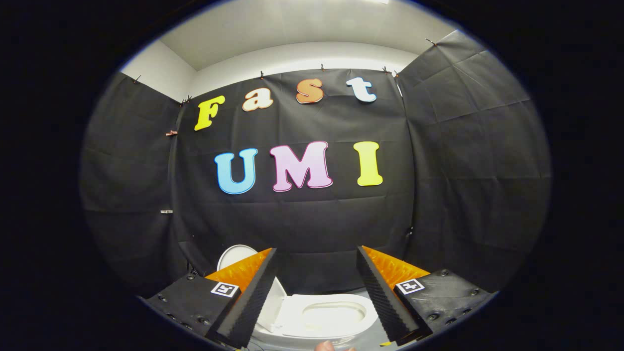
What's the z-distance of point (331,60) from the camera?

107.4 centimetres.

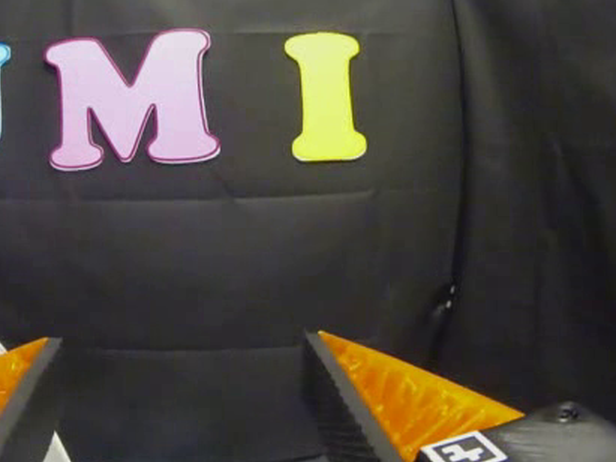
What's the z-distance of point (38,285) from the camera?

96.6 centimetres.

